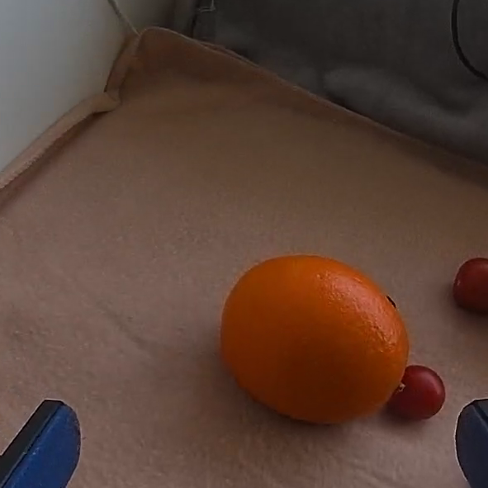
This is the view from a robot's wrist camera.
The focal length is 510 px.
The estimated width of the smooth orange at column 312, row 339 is 0.07 metres.
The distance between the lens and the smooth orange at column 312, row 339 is 0.17 metres.
